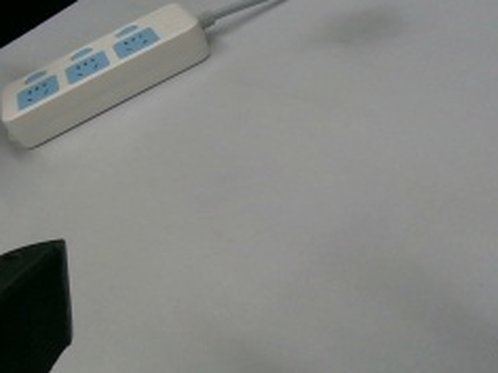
The longest visible dimension of the power strip at column 144, row 53 is 15.7 centimetres.
